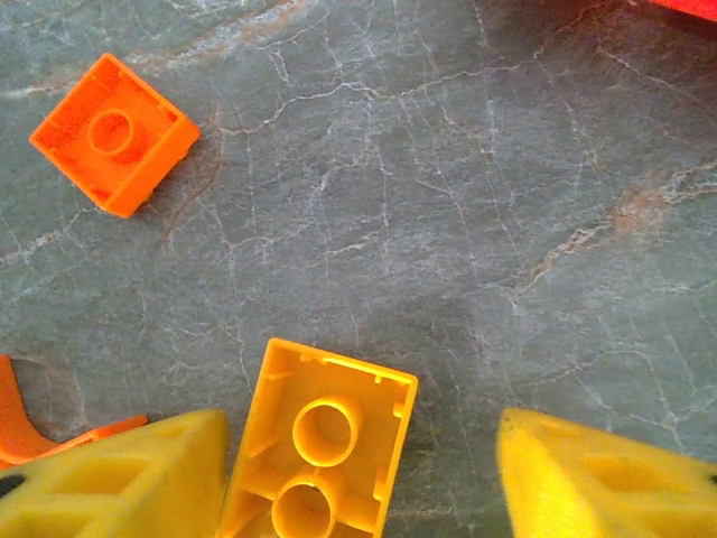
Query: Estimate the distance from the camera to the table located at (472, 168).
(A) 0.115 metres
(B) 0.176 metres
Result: A
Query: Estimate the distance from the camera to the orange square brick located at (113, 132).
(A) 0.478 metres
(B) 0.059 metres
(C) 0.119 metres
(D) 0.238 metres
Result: C
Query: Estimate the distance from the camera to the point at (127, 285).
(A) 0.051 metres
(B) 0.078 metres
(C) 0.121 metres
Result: C
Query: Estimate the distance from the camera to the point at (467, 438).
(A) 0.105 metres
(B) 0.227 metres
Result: A
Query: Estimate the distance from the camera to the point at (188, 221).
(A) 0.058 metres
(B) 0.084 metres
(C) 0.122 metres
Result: C
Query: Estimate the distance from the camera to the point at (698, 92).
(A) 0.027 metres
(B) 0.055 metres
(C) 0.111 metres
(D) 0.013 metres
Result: C
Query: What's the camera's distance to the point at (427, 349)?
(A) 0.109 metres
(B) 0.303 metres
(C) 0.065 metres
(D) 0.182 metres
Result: A
